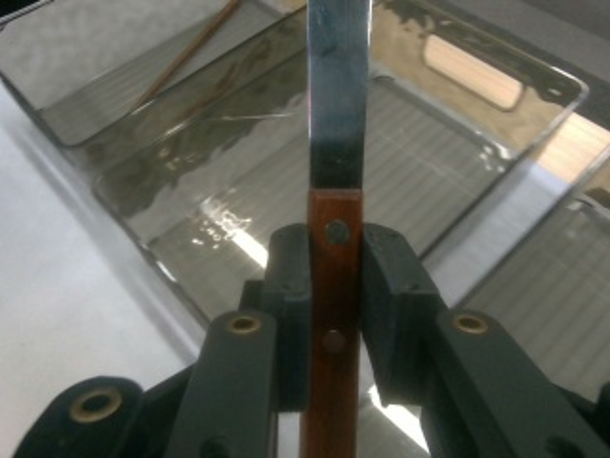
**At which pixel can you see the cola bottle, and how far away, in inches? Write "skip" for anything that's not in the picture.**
skip

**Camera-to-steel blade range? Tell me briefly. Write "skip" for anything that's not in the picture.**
About 3.4 inches.

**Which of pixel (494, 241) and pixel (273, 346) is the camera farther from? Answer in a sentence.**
Pixel (494, 241) is more distant.

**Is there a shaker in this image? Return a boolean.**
False

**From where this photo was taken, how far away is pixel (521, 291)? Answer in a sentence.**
It's 10.6 inches away.

